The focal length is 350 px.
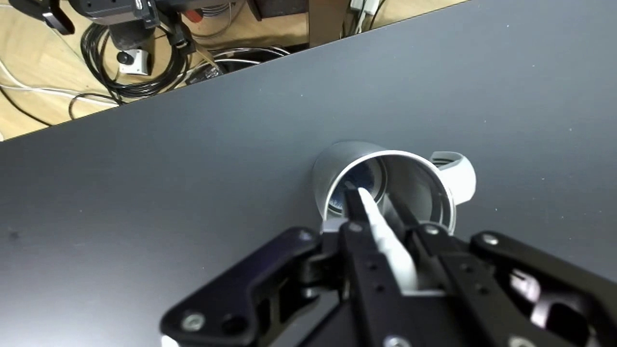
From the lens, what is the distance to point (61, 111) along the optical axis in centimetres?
121.8

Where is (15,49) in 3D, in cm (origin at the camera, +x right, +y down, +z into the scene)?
(-100.3, -42.6, 120.3)

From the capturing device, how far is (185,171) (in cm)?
45.8

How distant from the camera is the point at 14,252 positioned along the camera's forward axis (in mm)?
471

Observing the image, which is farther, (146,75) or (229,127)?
(146,75)

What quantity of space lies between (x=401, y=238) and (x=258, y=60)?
3.692ft

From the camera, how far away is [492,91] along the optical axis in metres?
0.444

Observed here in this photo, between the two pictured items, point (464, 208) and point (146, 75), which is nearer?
point (464, 208)

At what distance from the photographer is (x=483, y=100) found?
44.5 centimetres

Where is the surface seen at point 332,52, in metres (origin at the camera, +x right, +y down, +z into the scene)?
(0.027, -0.152, 0.439)

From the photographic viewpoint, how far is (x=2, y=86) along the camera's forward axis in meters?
1.211

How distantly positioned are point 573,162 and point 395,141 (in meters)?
0.229

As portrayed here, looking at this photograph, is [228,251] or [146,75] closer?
[228,251]

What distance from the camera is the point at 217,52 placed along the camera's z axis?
3.888 feet

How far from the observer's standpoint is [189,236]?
0.467 meters

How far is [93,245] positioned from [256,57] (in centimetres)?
84.7

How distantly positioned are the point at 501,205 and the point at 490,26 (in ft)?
0.738
